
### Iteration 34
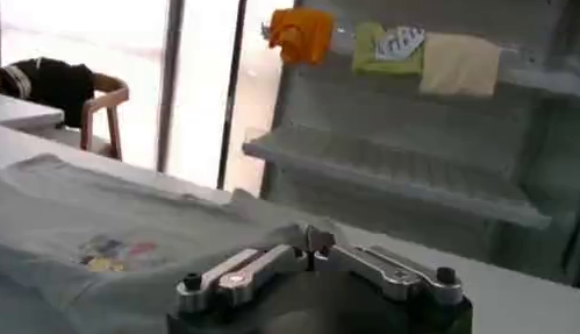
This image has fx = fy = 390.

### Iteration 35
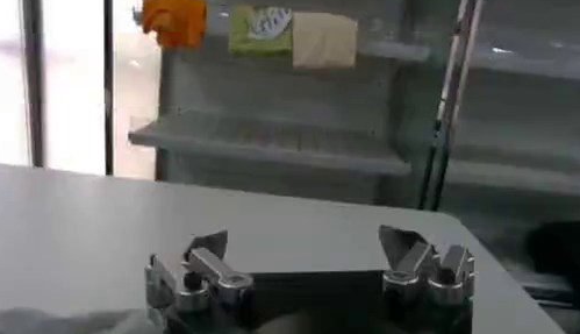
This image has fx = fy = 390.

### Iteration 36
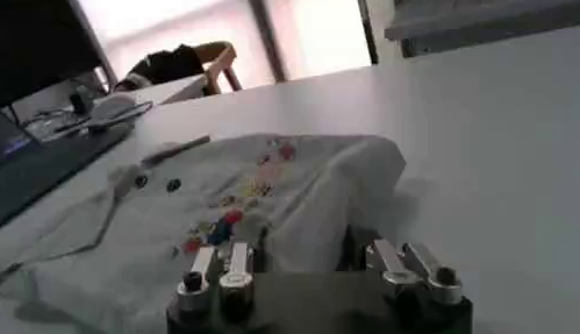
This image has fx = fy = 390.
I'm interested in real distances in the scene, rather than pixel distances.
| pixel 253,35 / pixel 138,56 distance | 83 cm. |
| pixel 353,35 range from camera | 168 cm. |
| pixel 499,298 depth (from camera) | 18 cm. |
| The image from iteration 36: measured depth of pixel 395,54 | 155 cm. |
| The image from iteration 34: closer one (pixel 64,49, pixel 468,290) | Pixel 468,290. |
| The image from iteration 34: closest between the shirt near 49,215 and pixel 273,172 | The shirt near 49,215. |
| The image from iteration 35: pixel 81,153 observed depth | 188 cm. |
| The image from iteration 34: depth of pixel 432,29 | 136 cm. |
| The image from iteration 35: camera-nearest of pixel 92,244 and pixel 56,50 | Pixel 92,244. |
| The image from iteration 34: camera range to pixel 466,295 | 48 cm. |
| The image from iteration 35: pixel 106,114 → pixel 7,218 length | 66 cm. |
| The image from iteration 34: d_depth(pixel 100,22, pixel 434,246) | 58 cm. |
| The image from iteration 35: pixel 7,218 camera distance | 51 cm. |
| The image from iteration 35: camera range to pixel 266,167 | 159 cm. |
